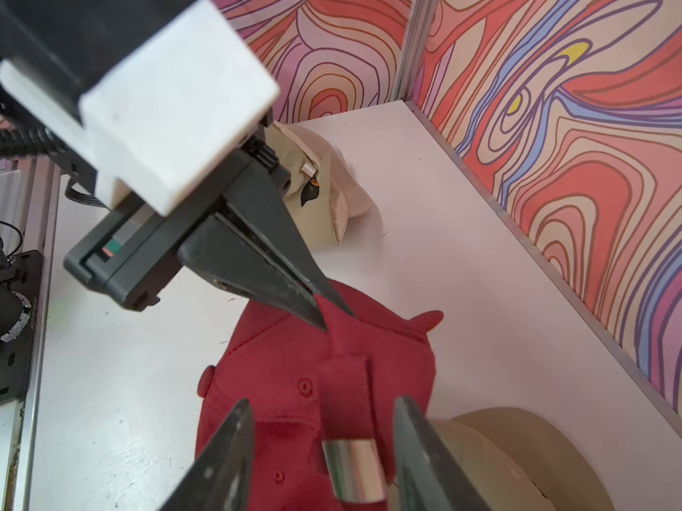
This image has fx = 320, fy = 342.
Laterally, the dark red baseball cap at pixel [305, 372] lies away from the gripper tips by 1 cm to the left.
Relative to the camera, the dark red baseball cap at pixel [305, 372] sits at a depth of 15 cm.
